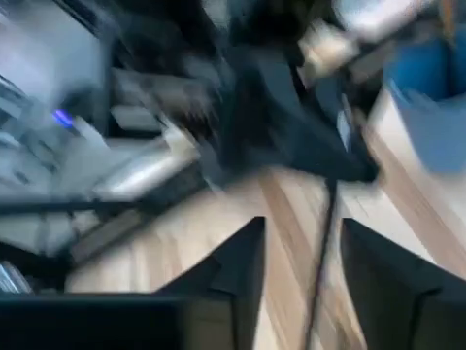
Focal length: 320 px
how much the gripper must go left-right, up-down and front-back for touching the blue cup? Right by 12 cm, up by 1 cm and forward by 14 cm
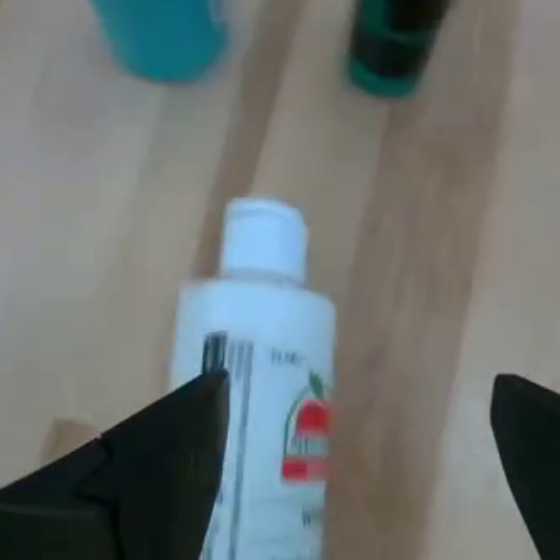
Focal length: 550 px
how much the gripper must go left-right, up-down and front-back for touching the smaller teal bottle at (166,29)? Left by 6 cm, up by 8 cm and forward by 12 cm
